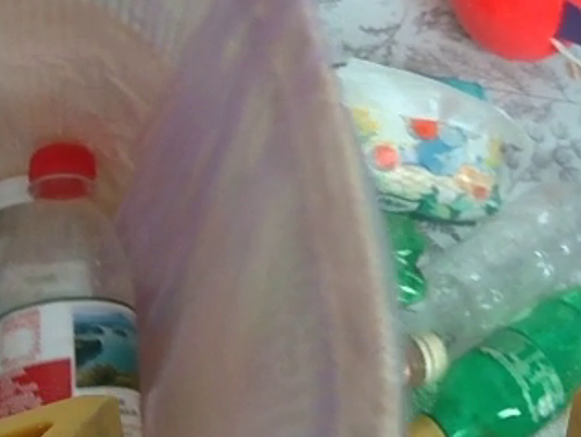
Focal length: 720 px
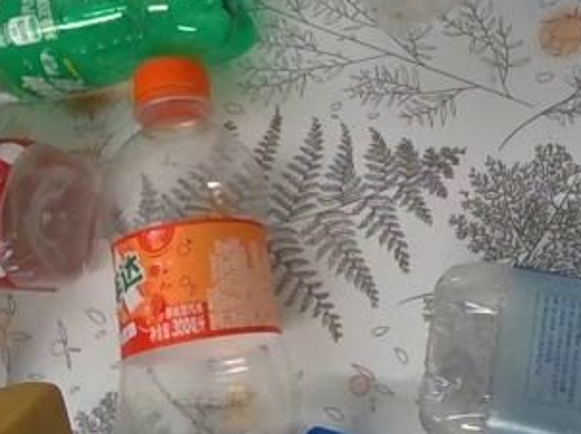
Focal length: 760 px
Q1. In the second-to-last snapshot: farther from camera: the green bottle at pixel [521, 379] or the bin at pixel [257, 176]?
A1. green bottle

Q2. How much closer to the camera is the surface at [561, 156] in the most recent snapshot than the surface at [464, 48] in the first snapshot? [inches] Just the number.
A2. 10.9

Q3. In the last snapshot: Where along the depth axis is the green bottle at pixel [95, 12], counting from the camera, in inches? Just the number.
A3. 11.7

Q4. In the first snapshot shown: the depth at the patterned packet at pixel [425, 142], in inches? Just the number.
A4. 17.8

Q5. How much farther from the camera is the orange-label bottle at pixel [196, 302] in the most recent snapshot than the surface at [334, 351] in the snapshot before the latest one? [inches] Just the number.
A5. 3.9

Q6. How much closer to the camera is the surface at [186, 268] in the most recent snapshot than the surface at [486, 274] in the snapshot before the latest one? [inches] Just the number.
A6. 7.0

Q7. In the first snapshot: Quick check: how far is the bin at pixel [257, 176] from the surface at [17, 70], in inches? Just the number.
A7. 6.3

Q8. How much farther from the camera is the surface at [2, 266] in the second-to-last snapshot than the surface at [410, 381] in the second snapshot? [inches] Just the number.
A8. 1.8

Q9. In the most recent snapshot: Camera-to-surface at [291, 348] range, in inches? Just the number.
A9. 12.0

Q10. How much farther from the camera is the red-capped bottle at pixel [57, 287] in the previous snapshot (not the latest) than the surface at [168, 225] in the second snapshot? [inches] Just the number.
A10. 2.2

